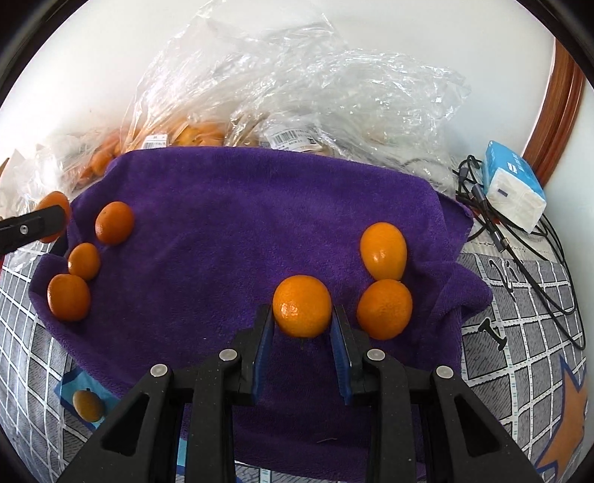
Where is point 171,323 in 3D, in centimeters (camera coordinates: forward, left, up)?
(12.8, 8.2, -5.2)

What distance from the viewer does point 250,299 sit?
14.0cm

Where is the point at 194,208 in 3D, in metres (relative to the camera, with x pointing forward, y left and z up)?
(0.191, 0.092, 0.030)

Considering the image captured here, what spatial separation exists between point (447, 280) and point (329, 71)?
23.6 cm

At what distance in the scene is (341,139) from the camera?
8.08 inches

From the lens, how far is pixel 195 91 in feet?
0.770

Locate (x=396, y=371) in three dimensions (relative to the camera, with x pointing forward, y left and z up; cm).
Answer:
(6.4, -3.4, -4.4)

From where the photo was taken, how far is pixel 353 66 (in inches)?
7.39

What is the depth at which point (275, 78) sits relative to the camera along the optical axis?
22.8 cm

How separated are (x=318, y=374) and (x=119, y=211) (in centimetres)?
19.9

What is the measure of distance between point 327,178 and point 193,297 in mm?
137

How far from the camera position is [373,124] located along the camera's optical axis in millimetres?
240

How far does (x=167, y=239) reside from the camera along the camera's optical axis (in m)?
0.169

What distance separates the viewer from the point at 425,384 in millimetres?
61

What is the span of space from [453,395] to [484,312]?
0.408 feet

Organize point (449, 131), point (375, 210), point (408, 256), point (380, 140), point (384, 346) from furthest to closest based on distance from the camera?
point (449, 131) → point (380, 140) → point (375, 210) → point (408, 256) → point (384, 346)

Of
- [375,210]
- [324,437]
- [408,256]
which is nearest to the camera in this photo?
[324,437]

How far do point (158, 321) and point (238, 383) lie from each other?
3.75 inches

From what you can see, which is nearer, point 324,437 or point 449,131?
point 324,437

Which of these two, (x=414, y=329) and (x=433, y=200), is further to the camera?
(x=433, y=200)

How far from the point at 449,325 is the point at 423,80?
0.220 metres

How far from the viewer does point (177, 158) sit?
203 mm

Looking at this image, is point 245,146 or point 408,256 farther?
point 245,146
